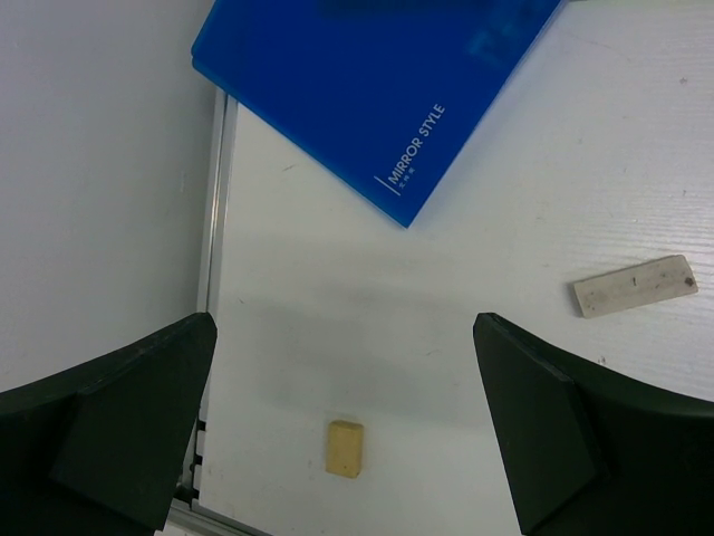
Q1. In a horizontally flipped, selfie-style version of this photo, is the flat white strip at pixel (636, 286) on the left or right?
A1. Left

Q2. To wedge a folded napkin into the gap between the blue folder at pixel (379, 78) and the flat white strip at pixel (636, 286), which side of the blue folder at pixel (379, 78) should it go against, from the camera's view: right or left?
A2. Right

